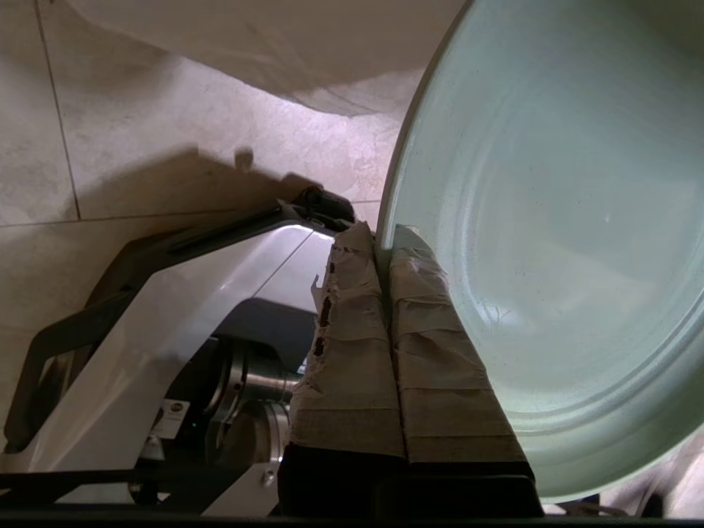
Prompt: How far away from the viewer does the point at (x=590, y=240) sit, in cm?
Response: 17.7 cm.

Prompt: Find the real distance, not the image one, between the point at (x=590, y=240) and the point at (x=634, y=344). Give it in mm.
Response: 52 mm.

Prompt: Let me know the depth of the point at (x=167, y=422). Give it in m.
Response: 0.562 m.

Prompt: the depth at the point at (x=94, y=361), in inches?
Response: 18.6 in.

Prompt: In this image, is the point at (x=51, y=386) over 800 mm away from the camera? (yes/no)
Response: No.

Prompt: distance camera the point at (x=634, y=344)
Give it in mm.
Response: 194 mm.

